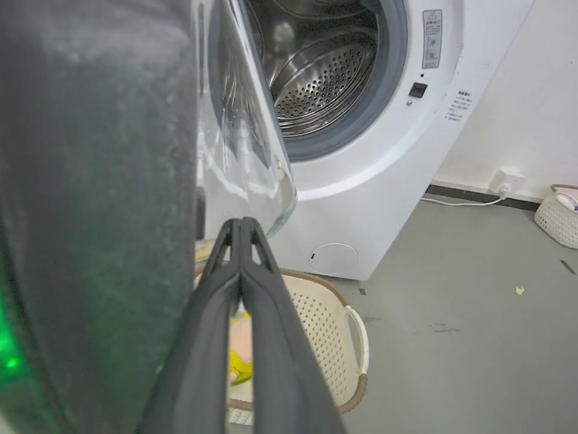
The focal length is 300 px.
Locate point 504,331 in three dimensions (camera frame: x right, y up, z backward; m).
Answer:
(0.540, -0.288, -0.800)

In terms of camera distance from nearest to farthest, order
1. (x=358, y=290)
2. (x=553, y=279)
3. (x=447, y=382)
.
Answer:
(x=447, y=382)
(x=358, y=290)
(x=553, y=279)

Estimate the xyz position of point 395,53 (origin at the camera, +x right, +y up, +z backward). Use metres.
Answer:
(0.159, 0.248, -0.456)

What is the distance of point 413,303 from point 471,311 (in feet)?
0.529

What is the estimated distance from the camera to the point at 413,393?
0.612 meters

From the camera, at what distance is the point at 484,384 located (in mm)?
668

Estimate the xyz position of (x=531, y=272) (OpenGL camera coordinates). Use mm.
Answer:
(773, -178, -1021)

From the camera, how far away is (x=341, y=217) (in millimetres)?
634

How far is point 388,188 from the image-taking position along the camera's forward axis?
0.592m

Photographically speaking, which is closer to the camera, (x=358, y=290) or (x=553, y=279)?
(x=358, y=290)

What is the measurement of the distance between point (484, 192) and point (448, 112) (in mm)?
944

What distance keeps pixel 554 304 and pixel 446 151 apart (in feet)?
2.367

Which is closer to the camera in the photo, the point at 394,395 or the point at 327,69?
the point at 394,395

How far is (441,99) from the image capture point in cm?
50.2

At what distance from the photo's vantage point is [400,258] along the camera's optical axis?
93.2 centimetres

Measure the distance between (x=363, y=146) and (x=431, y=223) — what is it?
2.263 ft

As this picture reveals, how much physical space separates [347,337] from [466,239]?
78.2 centimetres

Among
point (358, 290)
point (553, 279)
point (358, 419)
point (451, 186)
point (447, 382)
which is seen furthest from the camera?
point (451, 186)

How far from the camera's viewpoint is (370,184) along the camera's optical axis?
22.93 inches

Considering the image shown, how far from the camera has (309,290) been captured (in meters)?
0.583

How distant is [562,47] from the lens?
953 millimetres

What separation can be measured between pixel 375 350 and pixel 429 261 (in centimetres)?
40.6
